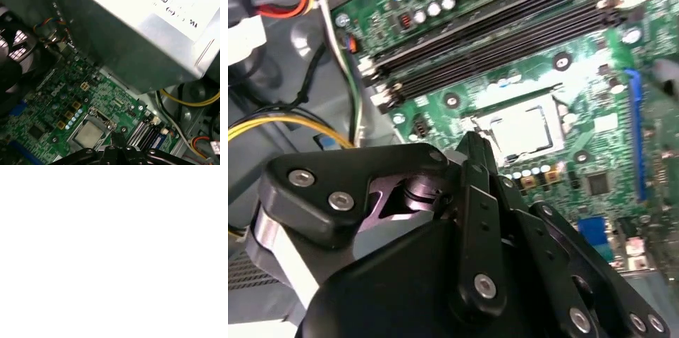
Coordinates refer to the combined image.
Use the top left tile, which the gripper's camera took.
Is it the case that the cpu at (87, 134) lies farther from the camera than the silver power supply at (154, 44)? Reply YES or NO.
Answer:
YES
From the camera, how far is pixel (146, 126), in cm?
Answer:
21.2 centimeters
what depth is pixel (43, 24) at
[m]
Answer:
0.145 meters
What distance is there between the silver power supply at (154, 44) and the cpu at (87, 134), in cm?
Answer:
16.6 centimeters
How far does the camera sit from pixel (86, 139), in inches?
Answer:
8.0 inches
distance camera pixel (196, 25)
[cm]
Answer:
9.0 centimeters
